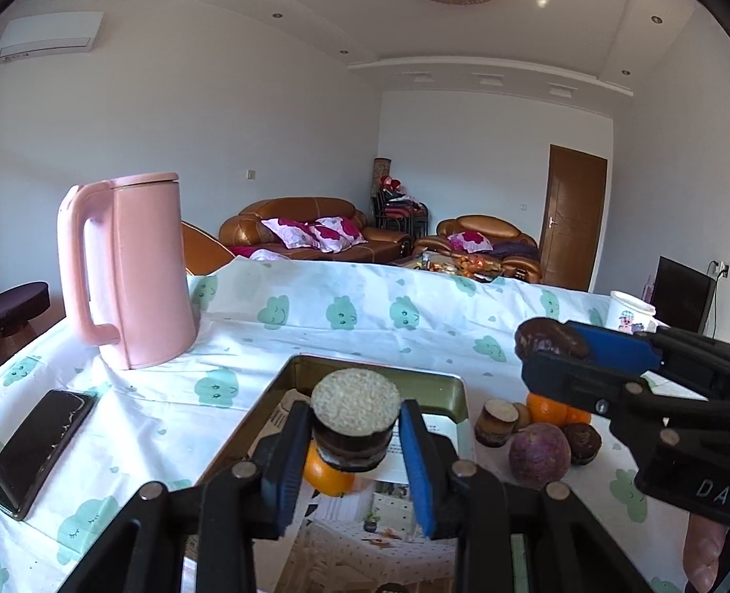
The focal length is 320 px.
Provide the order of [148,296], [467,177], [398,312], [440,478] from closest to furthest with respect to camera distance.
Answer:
[440,478], [148,296], [398,312], [467,177]

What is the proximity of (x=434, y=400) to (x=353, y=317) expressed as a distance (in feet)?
0.699

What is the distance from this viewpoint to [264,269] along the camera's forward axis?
467 millimetres

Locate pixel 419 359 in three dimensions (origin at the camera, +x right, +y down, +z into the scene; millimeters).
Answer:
(64, 73, 362)

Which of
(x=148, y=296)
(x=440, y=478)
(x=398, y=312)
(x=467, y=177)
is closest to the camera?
(x=440, y=478)

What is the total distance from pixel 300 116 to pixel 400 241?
1.881 m

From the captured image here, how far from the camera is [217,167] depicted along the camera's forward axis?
93.67 inches

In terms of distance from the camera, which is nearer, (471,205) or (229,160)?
(229,160)

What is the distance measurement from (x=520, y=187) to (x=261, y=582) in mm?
4649

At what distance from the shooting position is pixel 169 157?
1.947 m

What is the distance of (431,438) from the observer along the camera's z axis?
8.8 cm

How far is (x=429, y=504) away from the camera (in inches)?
2.53

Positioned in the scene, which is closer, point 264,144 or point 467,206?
point 264,144

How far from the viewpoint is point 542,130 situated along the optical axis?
11.449 feet

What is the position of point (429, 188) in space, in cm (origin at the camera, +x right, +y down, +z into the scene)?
(95.5, -159.9, 442.3)

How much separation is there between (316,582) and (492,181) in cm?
463.8

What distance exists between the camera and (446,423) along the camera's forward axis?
25.0 centimetres

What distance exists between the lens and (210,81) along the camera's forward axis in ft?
6.639

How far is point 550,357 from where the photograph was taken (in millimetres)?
106

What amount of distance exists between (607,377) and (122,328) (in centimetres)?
39.3

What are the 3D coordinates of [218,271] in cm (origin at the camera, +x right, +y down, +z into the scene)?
(-22.4, -4.2, 44.8)

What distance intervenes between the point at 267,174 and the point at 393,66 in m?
2.314

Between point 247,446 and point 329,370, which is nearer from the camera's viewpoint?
point 247,446
